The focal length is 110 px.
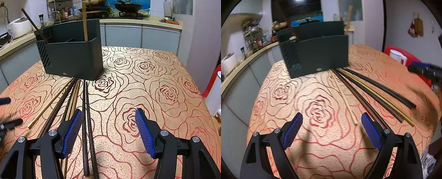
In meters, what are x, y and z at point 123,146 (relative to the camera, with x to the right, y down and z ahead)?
(0.021, 0.093, 0.170)

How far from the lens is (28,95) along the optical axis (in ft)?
0.89

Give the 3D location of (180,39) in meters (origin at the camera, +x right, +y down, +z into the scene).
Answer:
(0.663, -0.461, 0.840)

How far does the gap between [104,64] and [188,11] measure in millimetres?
885

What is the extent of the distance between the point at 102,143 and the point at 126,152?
0.04 metres

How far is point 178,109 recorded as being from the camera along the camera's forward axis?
22.1 centimetres

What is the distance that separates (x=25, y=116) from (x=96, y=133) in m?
0.18

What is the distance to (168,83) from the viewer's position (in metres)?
0.29

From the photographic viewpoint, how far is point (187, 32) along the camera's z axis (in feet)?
2.22

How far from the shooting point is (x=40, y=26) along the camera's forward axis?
0.99m

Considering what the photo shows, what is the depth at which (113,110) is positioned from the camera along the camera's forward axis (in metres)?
0.23

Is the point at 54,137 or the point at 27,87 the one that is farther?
the point at 27,87

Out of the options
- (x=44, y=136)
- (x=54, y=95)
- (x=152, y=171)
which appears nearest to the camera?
(x=44, y=136)

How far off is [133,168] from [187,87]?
0.867 ft

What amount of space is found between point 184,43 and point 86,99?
3.083ft

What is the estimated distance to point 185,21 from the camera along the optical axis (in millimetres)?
691

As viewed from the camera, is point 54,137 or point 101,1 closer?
point 54,137

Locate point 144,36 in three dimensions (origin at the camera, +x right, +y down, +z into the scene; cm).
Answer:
(32.7, -49.5, 96.3)

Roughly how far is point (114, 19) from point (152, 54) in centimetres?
71.0

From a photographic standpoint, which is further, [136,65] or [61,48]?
[136,65]

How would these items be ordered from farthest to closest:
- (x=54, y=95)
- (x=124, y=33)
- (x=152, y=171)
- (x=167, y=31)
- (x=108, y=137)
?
(x=124, y=33)
(x=167, y=31)
(x=54, y=95)
(x=108, y=137)
(x=152, y=171)

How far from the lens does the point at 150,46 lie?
100.5cm

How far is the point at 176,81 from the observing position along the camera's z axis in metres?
0.30
